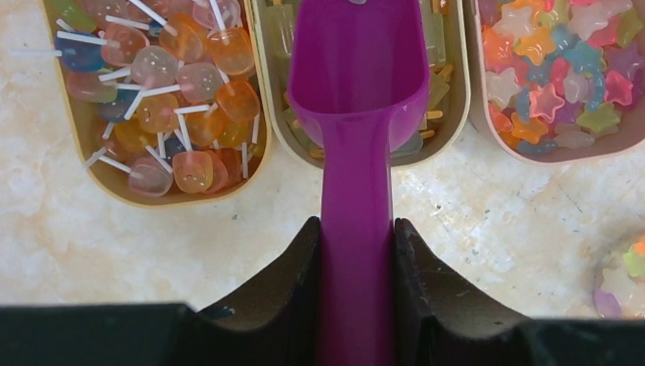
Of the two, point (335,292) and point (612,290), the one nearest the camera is point (335,292).
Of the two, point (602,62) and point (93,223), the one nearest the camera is point (602,62).
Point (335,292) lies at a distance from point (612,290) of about 0.239m.
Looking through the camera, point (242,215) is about 0.281m away.
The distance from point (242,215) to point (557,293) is 0.213m.
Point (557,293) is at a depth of 0.278m.
